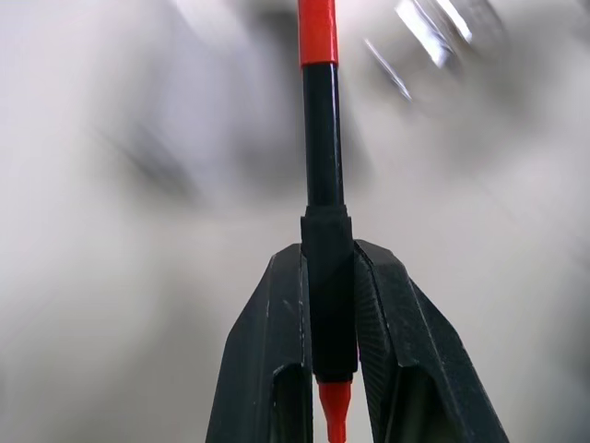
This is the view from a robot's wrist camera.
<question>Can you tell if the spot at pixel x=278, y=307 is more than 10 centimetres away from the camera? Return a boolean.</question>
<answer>False</answer>
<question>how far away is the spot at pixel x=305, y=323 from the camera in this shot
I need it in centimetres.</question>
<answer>About 6.5 centimetres from the camera.</answer>
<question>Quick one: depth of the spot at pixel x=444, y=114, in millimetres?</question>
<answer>223 millimetres from the camera.</answer>
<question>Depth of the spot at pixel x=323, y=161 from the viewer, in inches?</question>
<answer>The spot at pixel x=323, y=161 sits about 3.6 inches away.</answer>
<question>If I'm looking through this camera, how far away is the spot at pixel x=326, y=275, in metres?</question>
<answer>I'd say 0.088 metres.</answer>
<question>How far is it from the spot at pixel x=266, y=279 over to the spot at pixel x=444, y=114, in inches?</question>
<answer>Somewhere around 7.6 inches.</answer>
